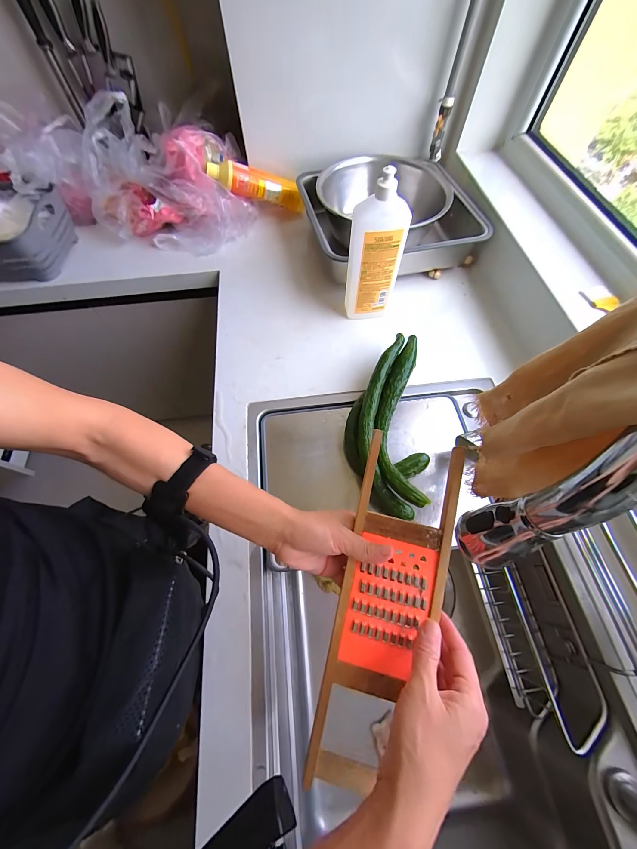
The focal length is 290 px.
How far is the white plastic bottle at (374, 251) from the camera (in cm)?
52.0
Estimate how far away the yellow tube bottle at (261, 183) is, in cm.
71.3
